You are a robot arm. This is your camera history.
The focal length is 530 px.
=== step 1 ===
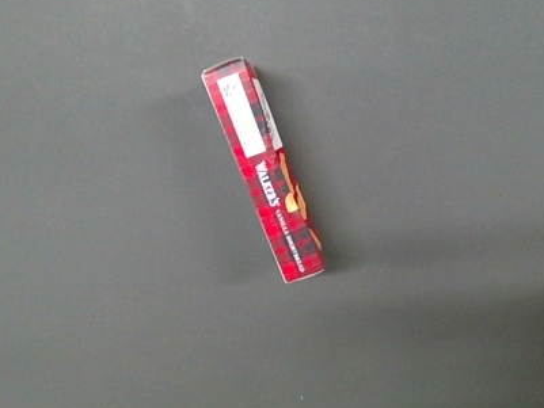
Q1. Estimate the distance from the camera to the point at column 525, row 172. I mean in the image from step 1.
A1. About 57.2 centimetres.

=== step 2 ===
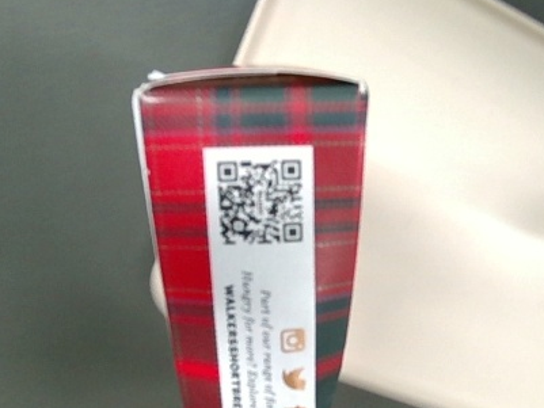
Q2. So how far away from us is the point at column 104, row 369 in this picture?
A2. About 37.1 centimetres.

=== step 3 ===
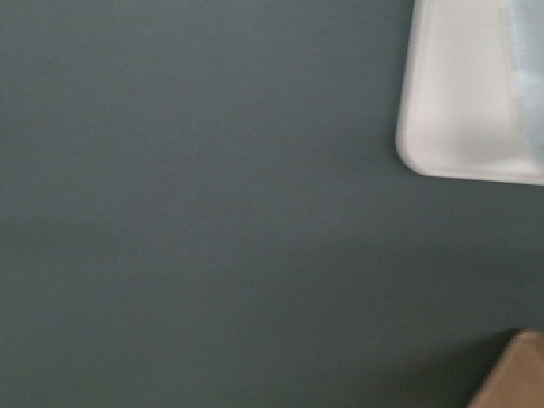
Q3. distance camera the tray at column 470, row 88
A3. About 44.3 centimetres.

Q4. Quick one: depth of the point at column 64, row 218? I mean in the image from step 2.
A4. About 34.5 centimetres.

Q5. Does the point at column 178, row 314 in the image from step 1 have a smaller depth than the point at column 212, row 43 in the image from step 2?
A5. No.

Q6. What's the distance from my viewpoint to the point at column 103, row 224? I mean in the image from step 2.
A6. About 34.7 centimetres.

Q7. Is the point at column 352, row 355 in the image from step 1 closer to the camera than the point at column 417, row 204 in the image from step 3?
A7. No.

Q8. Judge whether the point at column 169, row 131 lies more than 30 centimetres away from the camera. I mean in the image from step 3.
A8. Yes.

